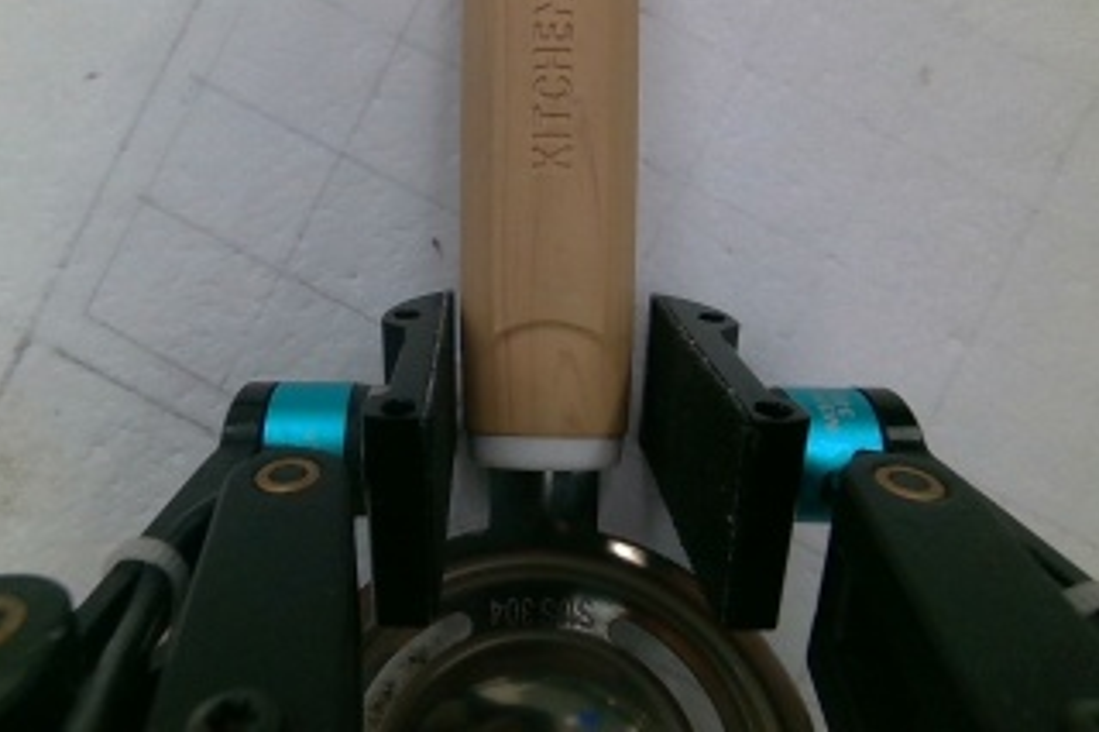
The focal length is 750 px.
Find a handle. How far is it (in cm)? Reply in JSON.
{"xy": [551, 166], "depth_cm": 8.4}
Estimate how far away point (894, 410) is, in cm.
7.5
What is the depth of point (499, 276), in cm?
8.4
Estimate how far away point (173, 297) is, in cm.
11.2
